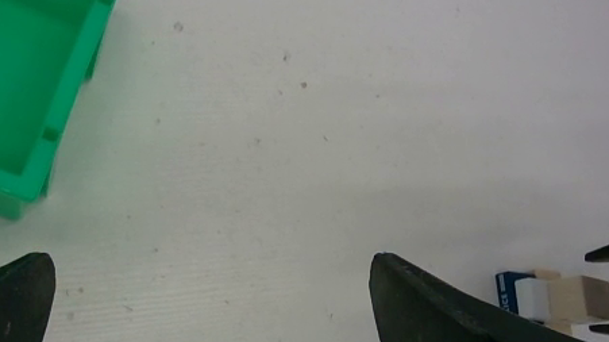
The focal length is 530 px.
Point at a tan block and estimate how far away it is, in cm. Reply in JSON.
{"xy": [579, 300], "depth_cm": 38.4}
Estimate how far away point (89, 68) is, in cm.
35.5
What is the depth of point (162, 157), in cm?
36.2
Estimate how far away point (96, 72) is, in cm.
36.5
